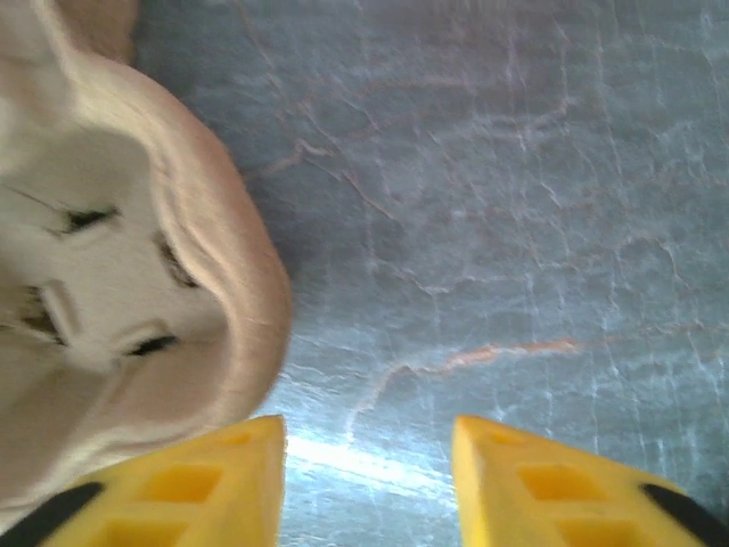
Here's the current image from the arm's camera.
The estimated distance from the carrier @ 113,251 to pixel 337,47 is 11.2 centimetres.
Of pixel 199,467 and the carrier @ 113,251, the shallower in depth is pixel 199,467.
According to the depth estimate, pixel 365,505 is 17.8 centimetres from the camera.
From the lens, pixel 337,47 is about 17.3 centimetres away.
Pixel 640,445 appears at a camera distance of 17.9 centimetres.
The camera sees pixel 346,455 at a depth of 17.8 centimetres.
